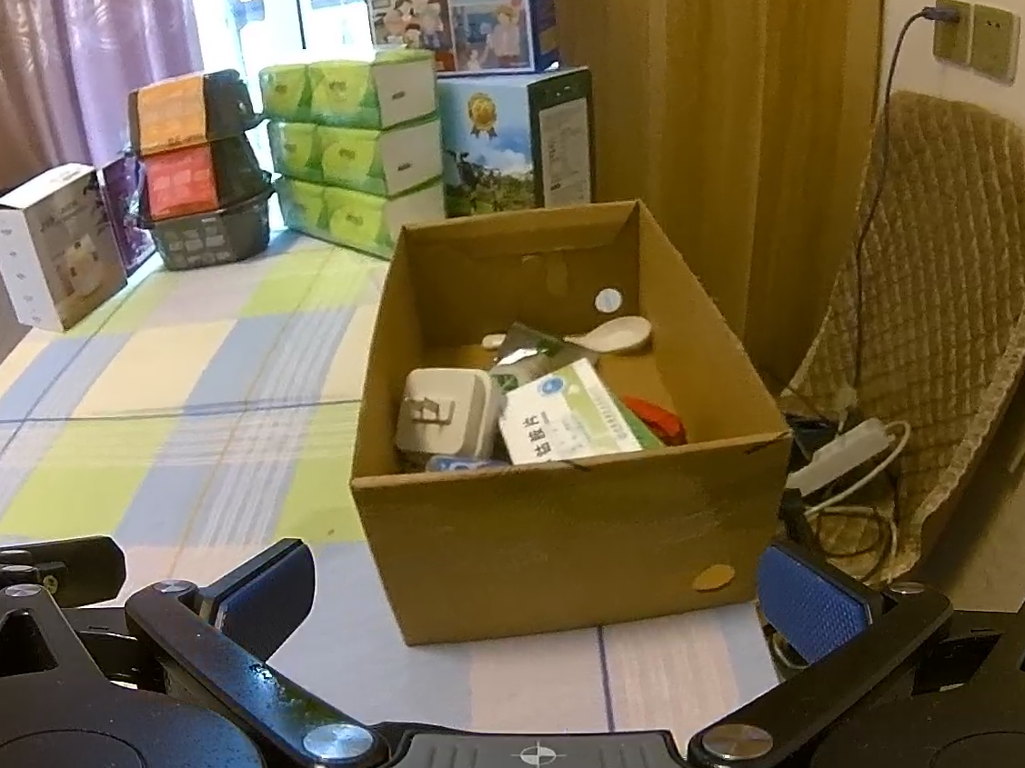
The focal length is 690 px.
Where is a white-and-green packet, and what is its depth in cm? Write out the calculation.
Pixel: (571, 423)
Edges: (504, 442), (618, 401)
Span in pixels = sqrt((618 - 504)**2 + (442 - 401)**2) = 121 px
Real span ~ 7.6 cm
Depth = focal length * real span / span in pixels = 690 * 7.6 / 121 = 43.3 cm
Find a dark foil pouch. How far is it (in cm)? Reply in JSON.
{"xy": [530, 345], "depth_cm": 57.8}
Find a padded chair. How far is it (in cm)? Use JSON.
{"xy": [949, 318], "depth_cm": 72.1}
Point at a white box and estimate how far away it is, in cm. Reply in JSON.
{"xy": [53, 245], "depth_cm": 70.6}
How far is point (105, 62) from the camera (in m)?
1.453
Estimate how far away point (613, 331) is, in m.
0.623
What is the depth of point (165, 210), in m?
0.801
